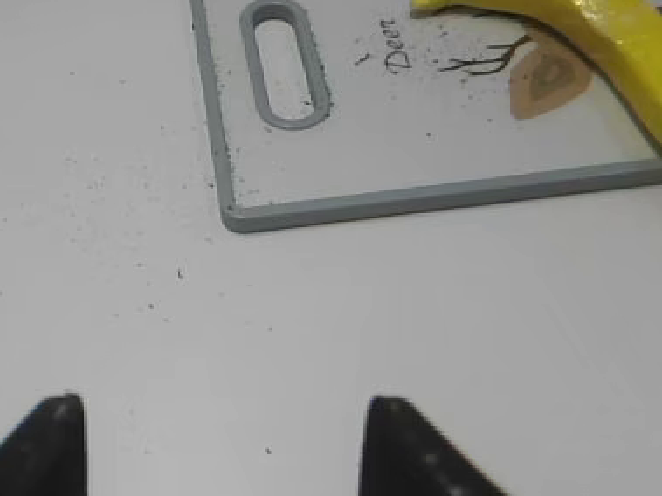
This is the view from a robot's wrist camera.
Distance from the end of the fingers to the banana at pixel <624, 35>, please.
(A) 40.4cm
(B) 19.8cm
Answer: A
